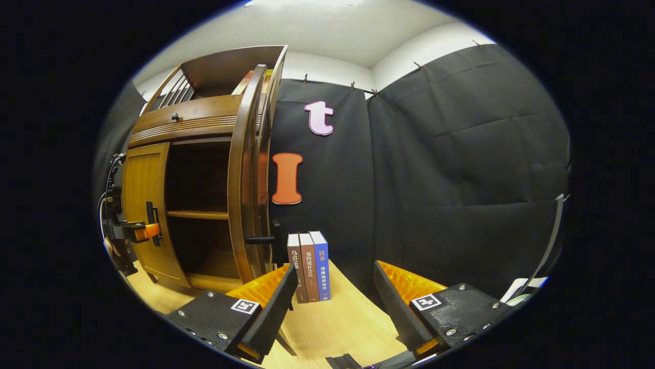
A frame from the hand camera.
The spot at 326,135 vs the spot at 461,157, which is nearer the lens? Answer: The spot at 461,157
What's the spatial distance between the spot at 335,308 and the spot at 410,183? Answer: 73.2 centimetres
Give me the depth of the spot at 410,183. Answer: 77.6 centimetres
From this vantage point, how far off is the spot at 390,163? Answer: 93.4 centimetres
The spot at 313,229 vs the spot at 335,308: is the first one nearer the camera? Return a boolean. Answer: False
